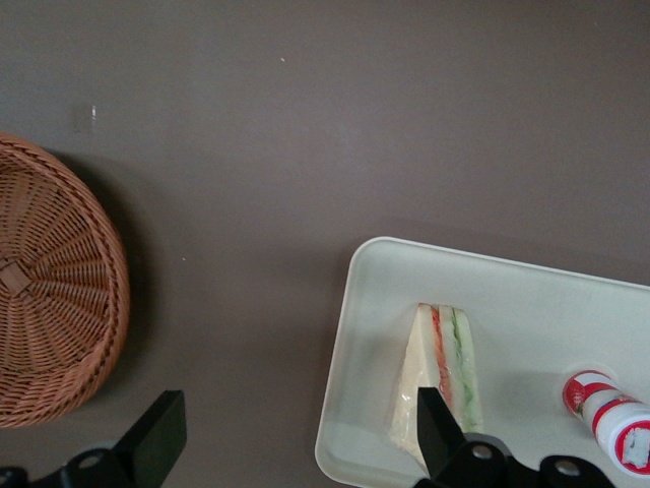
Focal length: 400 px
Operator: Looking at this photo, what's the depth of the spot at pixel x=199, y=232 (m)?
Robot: about 0.41 m
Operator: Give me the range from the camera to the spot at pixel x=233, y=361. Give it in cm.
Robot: about 42 cm
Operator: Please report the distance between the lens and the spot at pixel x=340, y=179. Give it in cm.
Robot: about 38 cm
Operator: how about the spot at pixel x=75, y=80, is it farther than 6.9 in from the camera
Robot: yes
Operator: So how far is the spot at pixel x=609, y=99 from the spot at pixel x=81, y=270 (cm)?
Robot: about 54 cm
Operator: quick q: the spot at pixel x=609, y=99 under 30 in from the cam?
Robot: yes
